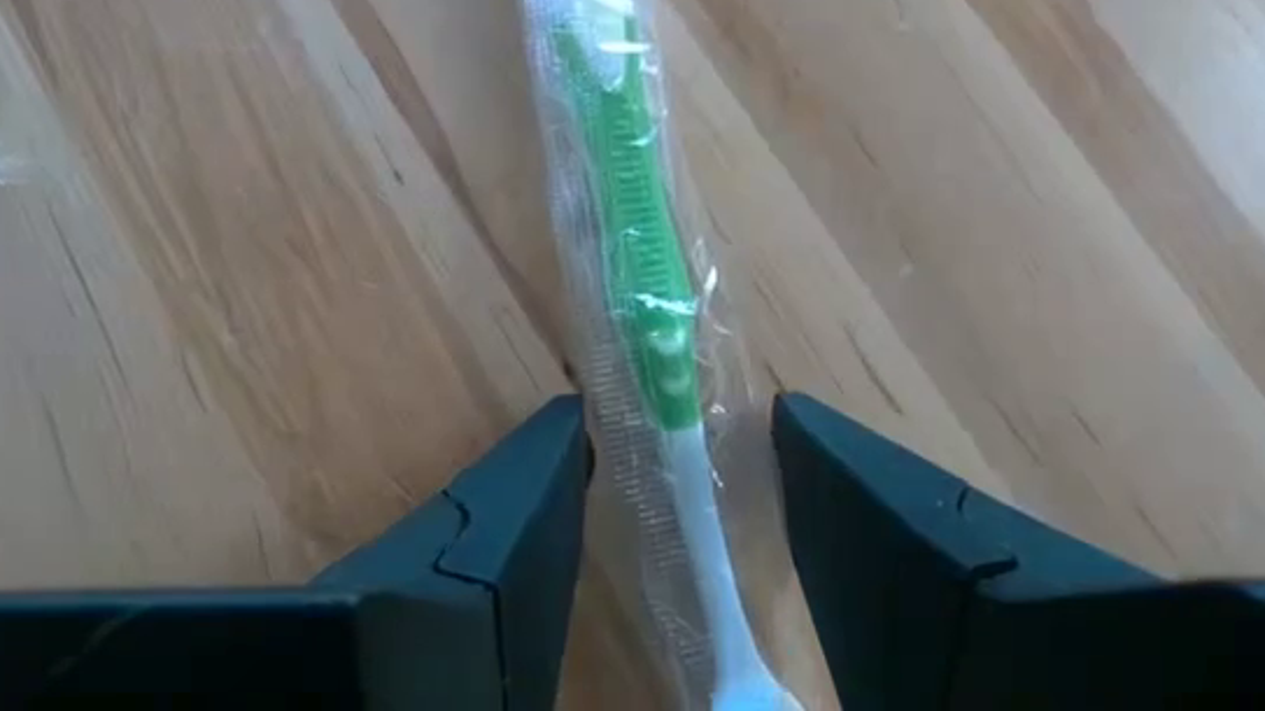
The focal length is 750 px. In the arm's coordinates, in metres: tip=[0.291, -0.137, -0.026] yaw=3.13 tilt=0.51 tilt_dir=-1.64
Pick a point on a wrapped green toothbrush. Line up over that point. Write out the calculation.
Wrapped green toothbrush: at (625, 222)
Spot straight below the gripper: (689, 418)
Gap right in the picture: about -0.010 m
Gap up in the picture: about 0.026 m
Picture right, in the arm's axes = (cos(yaw), sin(yaw)) = (cos(3.13), sin(3.13)) = (-1.000, 0.012)
Picture up, in the arm's axes = (-sin(yaw), cos(yaw)) = (-0.012, -1.000)
Move = gap right * picture right + gap up * picture up = -0.010 * (-1.000, 0.012) + 0.026 * (-0.012, -1.000) = (0.010, -0.026) m
Target = tip + move = (0.291, -0.137) + (0.010, -0.026) = (0.301, -0.163) m
Distance to move = sqrt(0.010^2 + (-0.026)^2) = 0.028 m
Lined up to begin with (within 0.02 m)? 0.028 >= 0.02, so no
